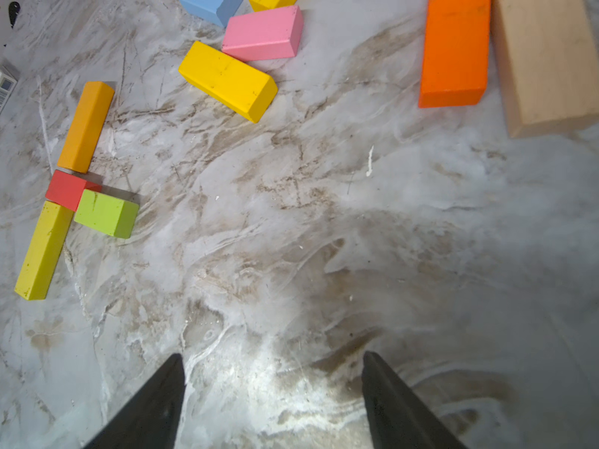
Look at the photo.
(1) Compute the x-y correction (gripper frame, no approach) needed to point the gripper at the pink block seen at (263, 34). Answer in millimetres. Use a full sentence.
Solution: It's 10 mm left and 121 mm up in the gripper's frame.
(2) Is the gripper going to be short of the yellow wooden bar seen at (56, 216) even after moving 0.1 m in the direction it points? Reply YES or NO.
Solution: YES
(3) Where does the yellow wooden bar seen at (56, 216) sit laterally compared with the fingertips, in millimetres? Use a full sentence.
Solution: The side-to-side move that centers the gripper on the yellow wooden bar seen at (56, 216) is 216 mm left.
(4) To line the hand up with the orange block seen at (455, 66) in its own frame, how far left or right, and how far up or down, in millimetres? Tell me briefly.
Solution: It's 94 mm right and 97 mm up.
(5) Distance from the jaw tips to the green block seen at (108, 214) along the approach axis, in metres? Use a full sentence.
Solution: The gripper's remaining advance to be level with the green block seen at (108, 214) is 0.132 m.
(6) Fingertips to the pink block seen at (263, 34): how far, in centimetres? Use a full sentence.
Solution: Measured from the fingertips, the pink block seen at (263, 34) is 20.1 cm away.
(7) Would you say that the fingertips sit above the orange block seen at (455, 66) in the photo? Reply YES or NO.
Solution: NO.
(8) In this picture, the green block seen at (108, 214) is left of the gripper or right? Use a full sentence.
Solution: Horizontally, the green block seen at (108, 214) is offset from the gripper to the left.
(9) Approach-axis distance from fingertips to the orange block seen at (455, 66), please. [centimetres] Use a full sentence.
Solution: The along-axis distance from the fingertips to the orange block seen at (455, 66) works out to 9.0 cm.
